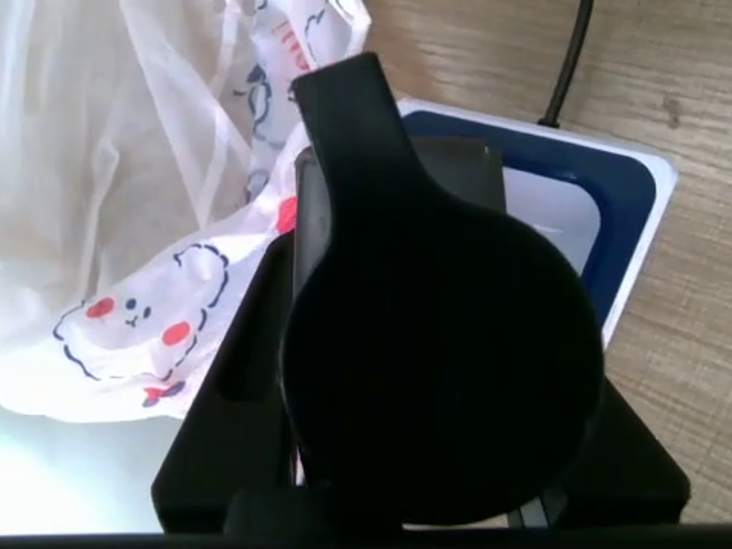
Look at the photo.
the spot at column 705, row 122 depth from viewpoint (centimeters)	20
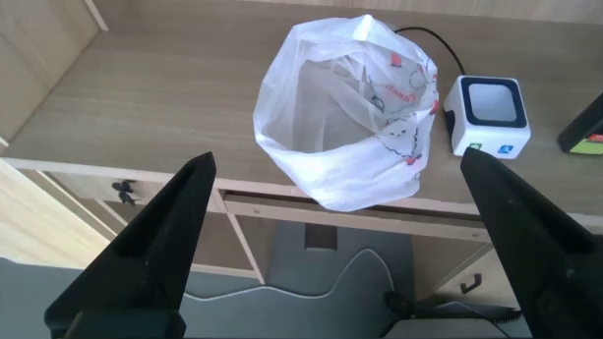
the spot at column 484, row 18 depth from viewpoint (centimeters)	70
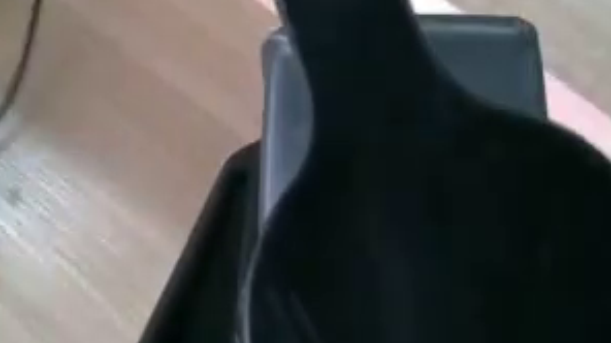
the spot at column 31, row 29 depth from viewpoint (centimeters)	53
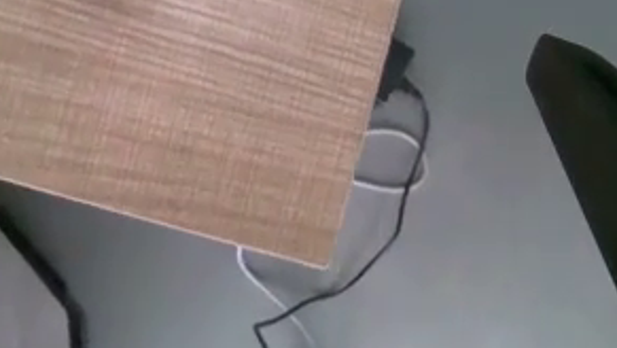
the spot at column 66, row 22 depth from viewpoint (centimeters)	27
